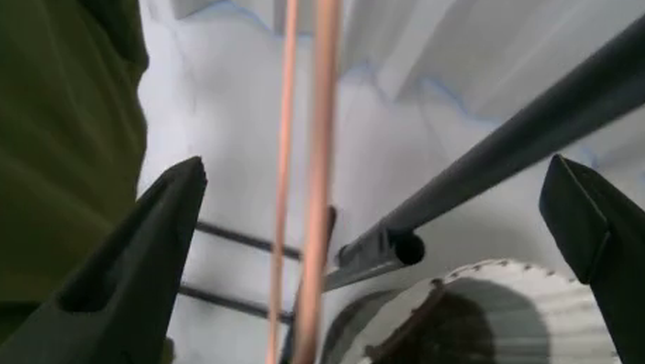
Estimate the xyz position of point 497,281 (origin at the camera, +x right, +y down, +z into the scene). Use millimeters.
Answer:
(310, 175, 790)

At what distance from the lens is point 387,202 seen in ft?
3.795

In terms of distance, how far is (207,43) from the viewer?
1.227m

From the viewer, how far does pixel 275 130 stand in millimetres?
1174

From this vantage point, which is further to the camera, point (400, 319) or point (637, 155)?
point (637, 155)

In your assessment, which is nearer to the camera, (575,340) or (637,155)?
(575,340)

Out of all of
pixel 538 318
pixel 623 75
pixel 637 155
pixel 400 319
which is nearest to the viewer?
pixel 623 75

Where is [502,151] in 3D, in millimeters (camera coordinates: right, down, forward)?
(76, -13, 190)

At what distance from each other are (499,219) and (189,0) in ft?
3.247

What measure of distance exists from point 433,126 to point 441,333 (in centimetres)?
53.9

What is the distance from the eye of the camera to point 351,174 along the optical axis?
116.0 centimetres

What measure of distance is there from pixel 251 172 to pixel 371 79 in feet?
1.349

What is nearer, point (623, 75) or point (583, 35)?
point (623, 75)

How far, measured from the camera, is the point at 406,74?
1070mm

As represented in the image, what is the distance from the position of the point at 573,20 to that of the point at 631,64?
85.5 cm

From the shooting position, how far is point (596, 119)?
0.142 metres

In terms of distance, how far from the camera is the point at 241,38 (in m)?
1.245

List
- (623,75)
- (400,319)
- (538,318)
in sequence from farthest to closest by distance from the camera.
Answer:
(538,318) → (400,319) → (623,75)

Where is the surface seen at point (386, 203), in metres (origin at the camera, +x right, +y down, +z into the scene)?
(0.164, 0.056, 1.157)

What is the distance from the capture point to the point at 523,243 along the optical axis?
3.907 ft

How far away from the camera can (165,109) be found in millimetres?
1158

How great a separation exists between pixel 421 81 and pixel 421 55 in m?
0.262

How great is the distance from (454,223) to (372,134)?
31.5cm
